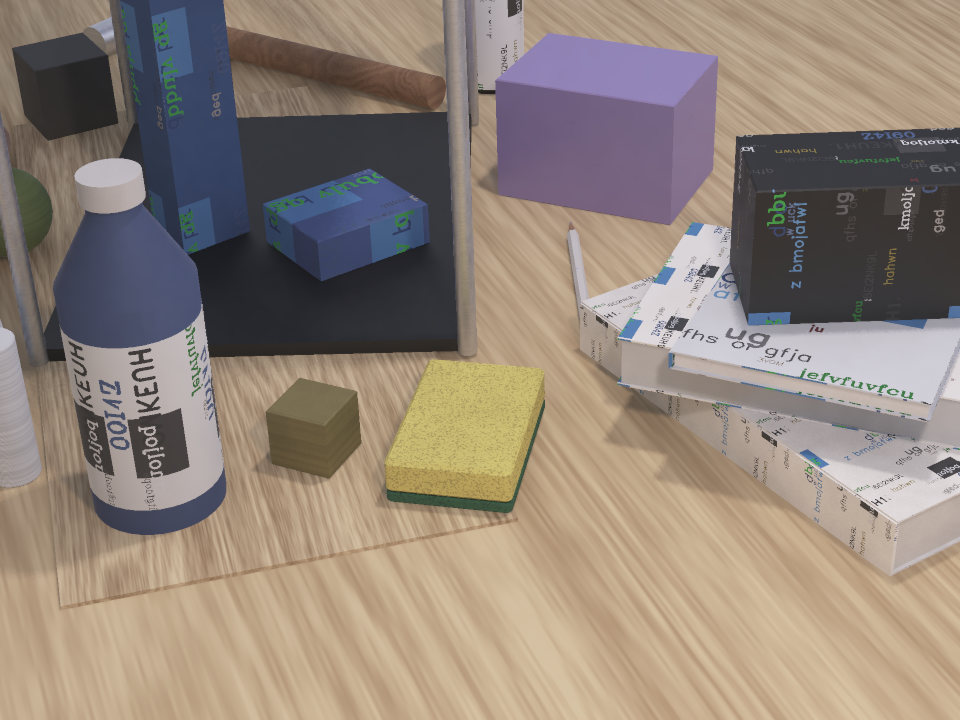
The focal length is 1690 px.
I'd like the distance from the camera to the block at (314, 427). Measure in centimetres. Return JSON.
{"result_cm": 84.9}

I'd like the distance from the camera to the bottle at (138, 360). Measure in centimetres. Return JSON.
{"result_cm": 77.7}

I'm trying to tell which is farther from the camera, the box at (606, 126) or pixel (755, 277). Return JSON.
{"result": "box at (606, 126)"}

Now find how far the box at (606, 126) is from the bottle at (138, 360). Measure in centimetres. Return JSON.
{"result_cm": 41.0}

